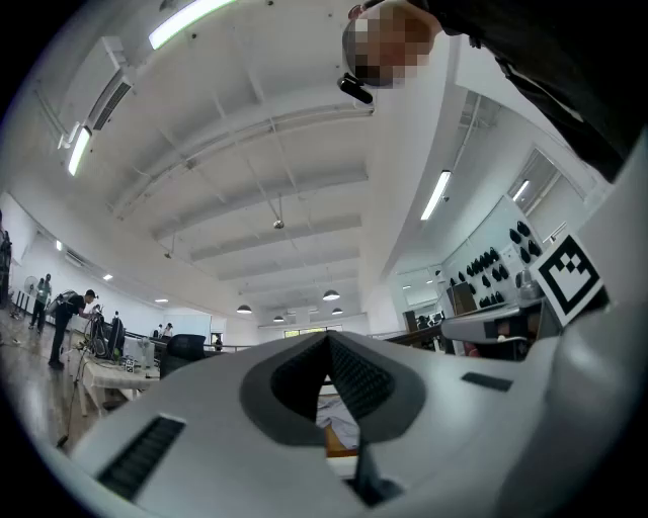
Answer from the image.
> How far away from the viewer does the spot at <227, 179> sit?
225.5 centimetres
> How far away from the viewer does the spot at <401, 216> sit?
176.7 centimetres
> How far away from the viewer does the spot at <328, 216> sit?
352.2 centimetres
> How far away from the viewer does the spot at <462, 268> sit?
280.1 centimetres
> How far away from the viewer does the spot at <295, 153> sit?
210.3 centimetres
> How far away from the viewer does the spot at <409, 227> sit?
182.6 centimetres
